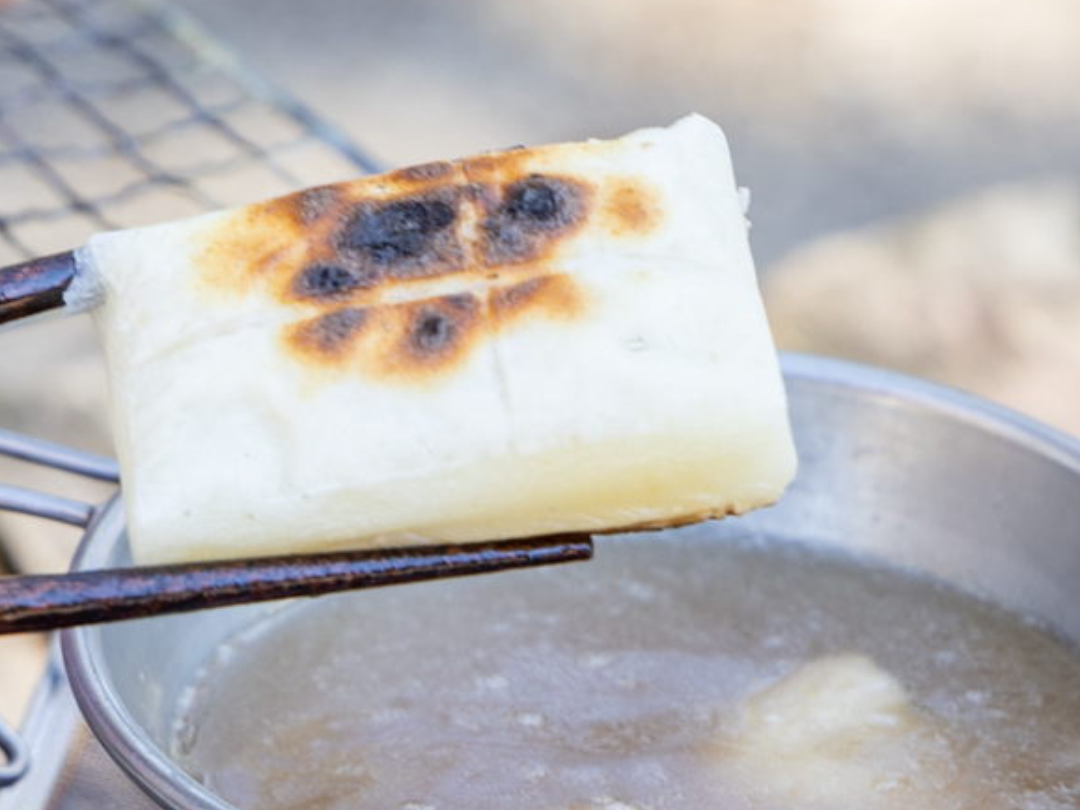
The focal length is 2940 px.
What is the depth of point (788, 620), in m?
0.341
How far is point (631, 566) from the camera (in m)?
0.350
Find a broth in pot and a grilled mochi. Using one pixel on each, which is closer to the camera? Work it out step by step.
Broth in pot: pixel (664, 730), depth ≈ 31.9 cm
Grilled mochi: pixel (446, 359), depth ≈ 27.8 cm
Compare the depths: 27.8 < 31.9
Closer: grilled mochi
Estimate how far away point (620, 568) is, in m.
0.350
